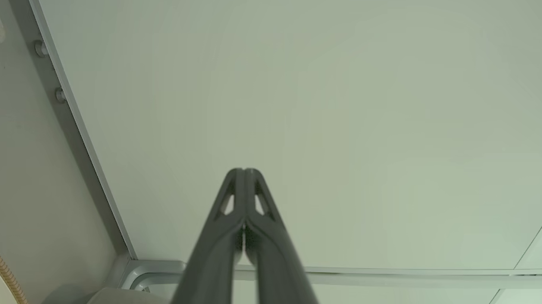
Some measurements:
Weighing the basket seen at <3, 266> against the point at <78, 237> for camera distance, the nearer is the basket seen at <3, 266>.
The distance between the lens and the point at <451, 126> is 24.3 inches.
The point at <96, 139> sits 25.4 inches from the camera.
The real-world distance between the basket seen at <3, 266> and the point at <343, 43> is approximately 25.2 inches.
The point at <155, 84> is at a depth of 22.8 inches.
